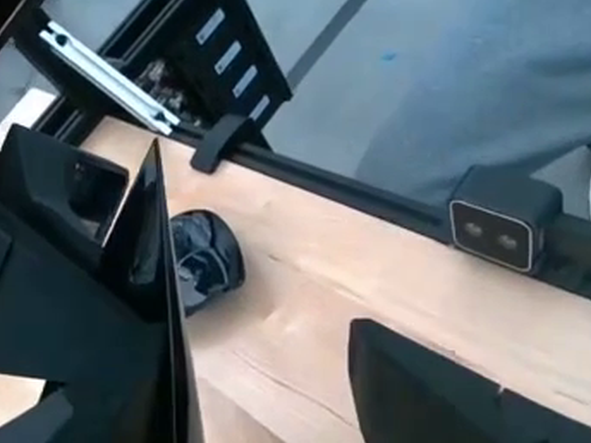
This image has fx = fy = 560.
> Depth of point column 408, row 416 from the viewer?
8.2 centimeters
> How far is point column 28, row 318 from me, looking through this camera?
11.2 centimeters
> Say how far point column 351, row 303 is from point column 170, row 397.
27.8 centimeters
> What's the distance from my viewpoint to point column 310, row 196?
43.3 centimeters
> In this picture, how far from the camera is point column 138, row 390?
7.3 centimeters
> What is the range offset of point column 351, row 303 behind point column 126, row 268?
24.5 centimeters
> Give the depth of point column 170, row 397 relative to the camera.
9.3 centimeters
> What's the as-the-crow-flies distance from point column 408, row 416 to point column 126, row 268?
6.7 centimeters
